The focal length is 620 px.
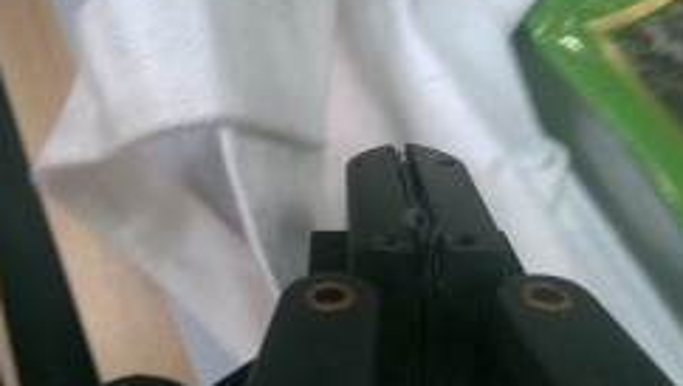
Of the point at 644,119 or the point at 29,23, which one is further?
the point at 29,23

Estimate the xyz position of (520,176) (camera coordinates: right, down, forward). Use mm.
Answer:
(35, -3, 119)

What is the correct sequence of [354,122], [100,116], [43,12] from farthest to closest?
[43,12] → [354,122] → [100,116]

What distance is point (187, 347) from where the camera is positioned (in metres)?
0.170

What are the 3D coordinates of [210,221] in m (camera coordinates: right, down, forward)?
(-0.032, 0.007, 0.152)

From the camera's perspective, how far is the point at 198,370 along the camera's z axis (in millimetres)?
168

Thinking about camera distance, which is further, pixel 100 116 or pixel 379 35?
pixel 379 35

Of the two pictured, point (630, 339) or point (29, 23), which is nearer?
point (630, 339)

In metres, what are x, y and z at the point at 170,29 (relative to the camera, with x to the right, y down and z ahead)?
(-0.025, -0.024, 0.089)

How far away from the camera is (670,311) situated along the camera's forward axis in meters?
0.140

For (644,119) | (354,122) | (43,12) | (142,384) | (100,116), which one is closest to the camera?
(142,384)

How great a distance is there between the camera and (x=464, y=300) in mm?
77

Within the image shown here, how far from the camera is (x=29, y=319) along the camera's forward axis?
255 mm

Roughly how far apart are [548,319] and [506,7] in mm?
88

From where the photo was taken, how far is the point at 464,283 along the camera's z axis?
0.076 m

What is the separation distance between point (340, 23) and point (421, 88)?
2.4 cm

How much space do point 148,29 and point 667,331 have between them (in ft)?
0.419

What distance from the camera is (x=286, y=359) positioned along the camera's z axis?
0.061 metres

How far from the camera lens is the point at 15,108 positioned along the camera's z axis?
0.205 m

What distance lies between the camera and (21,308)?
0.257 metres

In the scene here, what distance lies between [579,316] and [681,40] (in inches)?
3.81

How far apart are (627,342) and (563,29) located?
94mm

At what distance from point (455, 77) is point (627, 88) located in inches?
1.84
